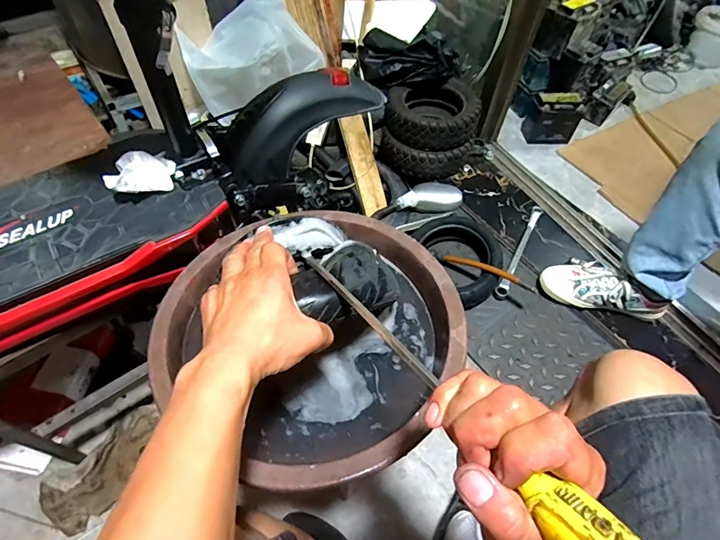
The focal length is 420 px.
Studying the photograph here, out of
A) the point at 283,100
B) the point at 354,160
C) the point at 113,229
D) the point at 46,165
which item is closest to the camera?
the point at 113,229

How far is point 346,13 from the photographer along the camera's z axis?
1.245m

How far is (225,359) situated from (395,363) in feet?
0.868

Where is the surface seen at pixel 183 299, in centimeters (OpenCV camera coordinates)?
(-22.6, 3.8, 54.1)

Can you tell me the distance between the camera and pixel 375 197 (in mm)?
1126

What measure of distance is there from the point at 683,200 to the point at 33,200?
102.2 centimetres

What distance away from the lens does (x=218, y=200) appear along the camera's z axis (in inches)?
23.25

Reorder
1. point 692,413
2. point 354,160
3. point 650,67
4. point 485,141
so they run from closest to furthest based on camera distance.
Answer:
point 692,413 → point 354,160 → point 485,141 → point 650,67

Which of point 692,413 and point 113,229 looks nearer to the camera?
point 692,413

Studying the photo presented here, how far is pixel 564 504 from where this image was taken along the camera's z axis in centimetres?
21.2

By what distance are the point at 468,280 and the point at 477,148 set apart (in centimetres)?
44.4

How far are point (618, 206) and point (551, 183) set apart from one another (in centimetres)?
18.5

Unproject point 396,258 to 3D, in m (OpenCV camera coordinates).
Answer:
(0.052, -0.017, 0.611)

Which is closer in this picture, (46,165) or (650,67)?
(46,165)

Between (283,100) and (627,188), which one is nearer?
(283,100)

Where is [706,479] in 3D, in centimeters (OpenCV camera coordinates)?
(33.5, 20.2, 40.8)

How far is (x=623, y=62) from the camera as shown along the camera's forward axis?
1.424 m

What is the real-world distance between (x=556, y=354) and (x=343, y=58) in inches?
39.42

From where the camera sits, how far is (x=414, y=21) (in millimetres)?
1180

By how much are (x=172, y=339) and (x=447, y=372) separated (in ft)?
1.079

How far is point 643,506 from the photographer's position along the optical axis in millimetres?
405

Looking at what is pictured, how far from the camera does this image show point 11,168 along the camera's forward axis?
72.7 cm

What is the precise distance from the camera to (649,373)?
1.432 ft
